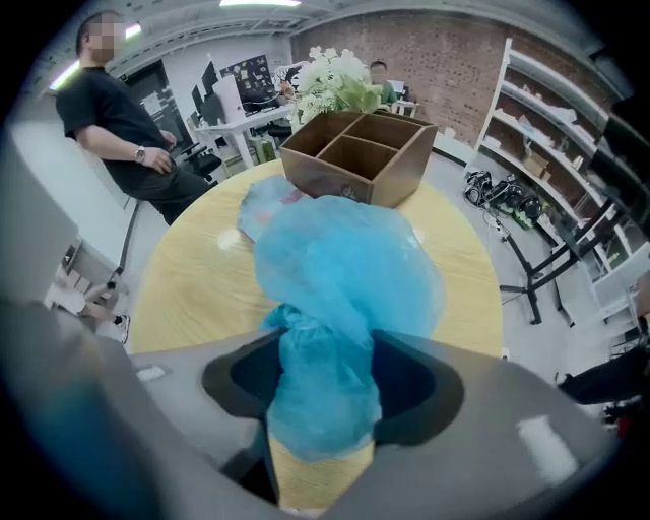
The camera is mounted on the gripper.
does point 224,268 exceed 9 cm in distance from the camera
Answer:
Yes
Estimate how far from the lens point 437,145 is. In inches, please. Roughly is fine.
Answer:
80 in
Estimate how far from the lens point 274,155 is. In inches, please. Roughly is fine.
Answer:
73 in
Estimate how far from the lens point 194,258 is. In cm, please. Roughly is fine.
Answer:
20 cm
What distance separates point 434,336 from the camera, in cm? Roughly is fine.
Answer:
12 cm
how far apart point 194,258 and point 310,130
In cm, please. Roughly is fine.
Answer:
29 cm
